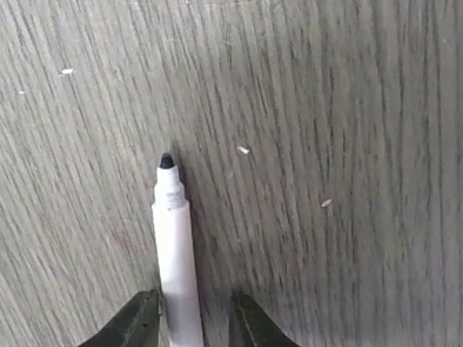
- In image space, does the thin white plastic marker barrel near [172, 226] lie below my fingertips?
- No.
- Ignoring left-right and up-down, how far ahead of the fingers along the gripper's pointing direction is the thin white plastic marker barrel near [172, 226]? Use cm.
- Approximately 0.8 cm.
